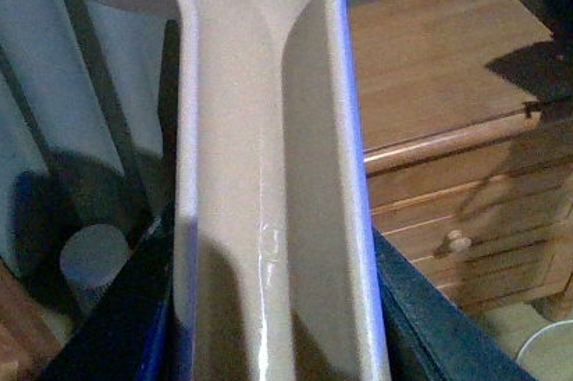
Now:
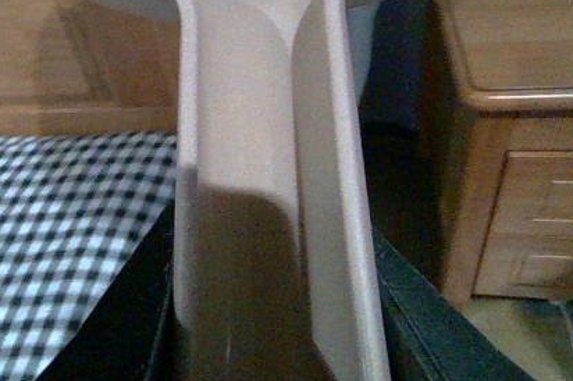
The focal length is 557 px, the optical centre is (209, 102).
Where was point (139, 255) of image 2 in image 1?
on the gripper
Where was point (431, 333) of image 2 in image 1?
on the gripper
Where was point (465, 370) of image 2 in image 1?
on the gripper
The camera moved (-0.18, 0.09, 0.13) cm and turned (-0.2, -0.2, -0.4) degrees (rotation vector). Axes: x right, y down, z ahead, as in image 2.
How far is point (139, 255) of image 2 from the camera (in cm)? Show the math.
Same point in image 1: it moves with the camera, so can't triangulate
Depth by eye ≈ 8.3 cm
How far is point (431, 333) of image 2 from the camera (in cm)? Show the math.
Same point in image 1: it moves with the camera, so can't triangulate
Depth by eye ≈ 7.1 cm
